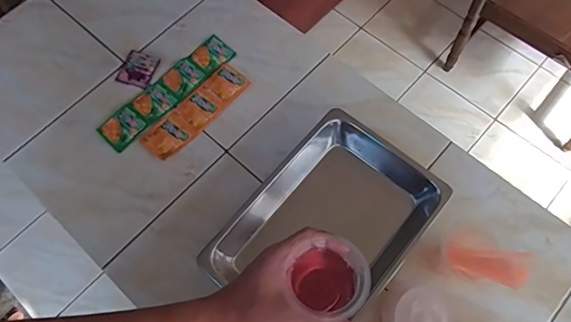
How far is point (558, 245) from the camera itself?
818mm

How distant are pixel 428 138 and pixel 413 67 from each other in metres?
0.904

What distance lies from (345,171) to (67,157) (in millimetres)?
515

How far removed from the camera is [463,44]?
1556 mm

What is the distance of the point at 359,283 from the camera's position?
0.493 meters

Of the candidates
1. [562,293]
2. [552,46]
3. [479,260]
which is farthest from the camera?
[552,46]

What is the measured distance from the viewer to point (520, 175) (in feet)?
5.139

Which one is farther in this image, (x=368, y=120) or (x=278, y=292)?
(x=368, y=120)

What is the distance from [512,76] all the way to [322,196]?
3.989ft

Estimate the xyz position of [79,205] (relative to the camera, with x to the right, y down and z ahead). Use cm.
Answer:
(-36.8, 8.0, 85.3)

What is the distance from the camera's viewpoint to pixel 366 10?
1814mm

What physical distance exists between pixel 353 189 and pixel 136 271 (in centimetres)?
40.3

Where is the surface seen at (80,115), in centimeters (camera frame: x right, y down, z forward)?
(-39.5, -8.8, 92.0)

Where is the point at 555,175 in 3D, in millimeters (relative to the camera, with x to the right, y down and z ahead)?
(892, 48, 1575)

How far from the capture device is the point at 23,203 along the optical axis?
60.08 inches

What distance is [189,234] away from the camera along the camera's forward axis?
2.783 ft

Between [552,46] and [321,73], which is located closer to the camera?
[321,73]

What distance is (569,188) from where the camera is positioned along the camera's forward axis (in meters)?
1.558

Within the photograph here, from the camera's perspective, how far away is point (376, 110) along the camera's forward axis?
0.917m

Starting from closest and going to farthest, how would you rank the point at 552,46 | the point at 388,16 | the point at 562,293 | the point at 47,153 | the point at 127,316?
1. the point at 127,316
2. the point at 562,293
3. the point at 47,153
4. the point at 552,46
5. the point at 388,16

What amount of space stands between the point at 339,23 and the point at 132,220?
1212 mm

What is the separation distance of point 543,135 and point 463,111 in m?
0.270

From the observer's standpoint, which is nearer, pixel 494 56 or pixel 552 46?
pixel 552 46
